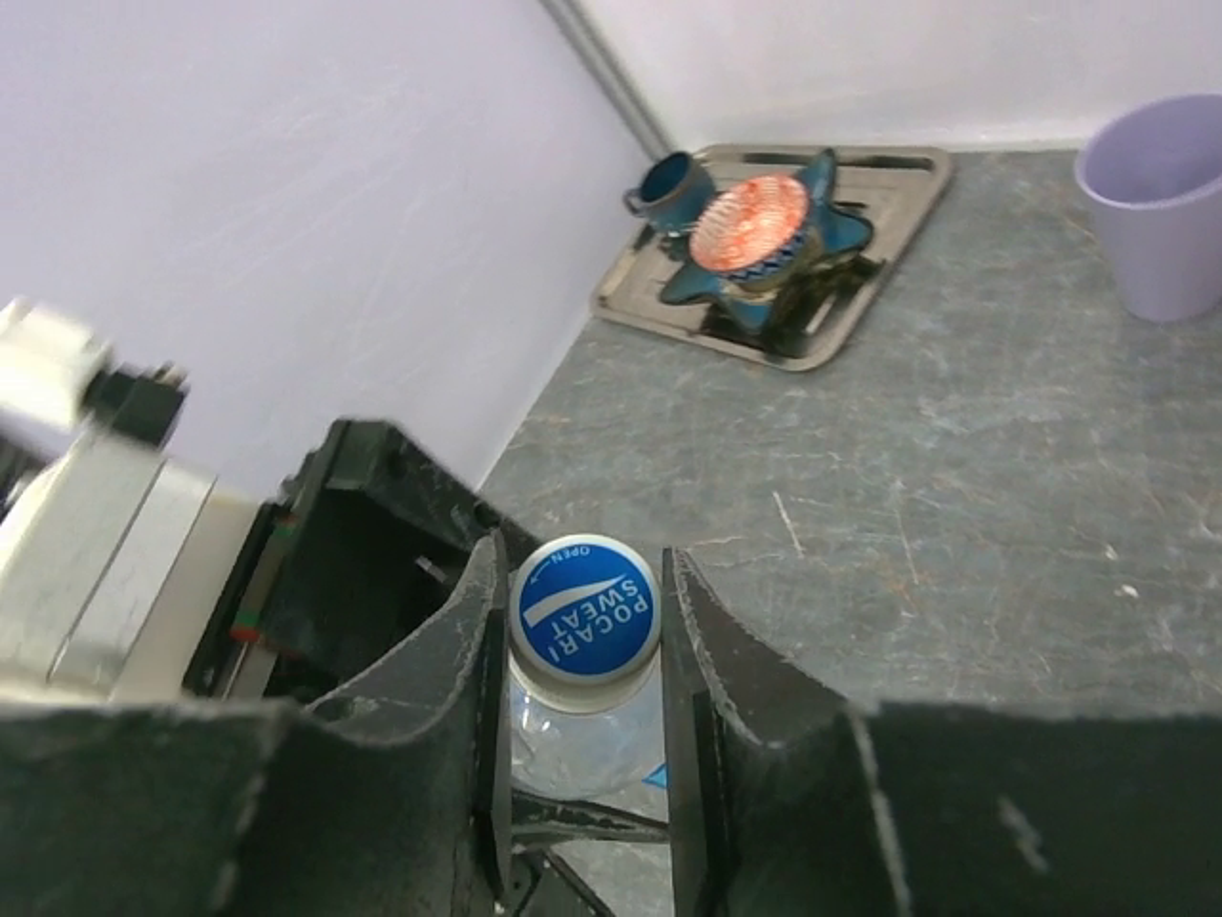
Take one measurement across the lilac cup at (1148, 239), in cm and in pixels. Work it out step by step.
True size ≈ 13.8 cm
Edge pixels: (1148, 106), (1148, 319)
Size in pixels = 319 - 106 = 213 px
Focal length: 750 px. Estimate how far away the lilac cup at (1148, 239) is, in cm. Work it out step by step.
Depth = focal length × true size / size in pixels = 750 × 13.8 / 213 = 48.6 cm
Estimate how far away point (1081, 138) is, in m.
0.62
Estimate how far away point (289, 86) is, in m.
0.69
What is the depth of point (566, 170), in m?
0.90
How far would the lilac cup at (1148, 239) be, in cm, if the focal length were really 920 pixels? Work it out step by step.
Depth = focal length × true size / size in pixels = 920 × 13.8 / 213 = 59.6 cm
